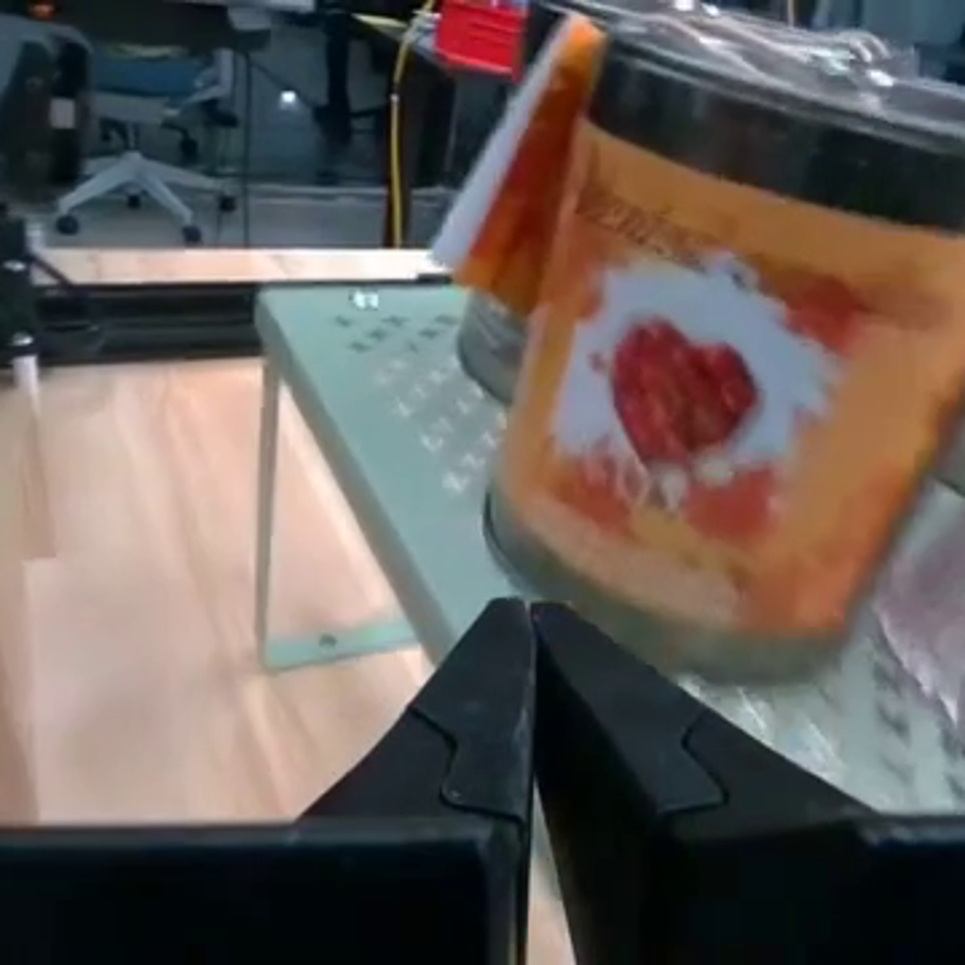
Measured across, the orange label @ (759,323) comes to 5.9 centimetres.
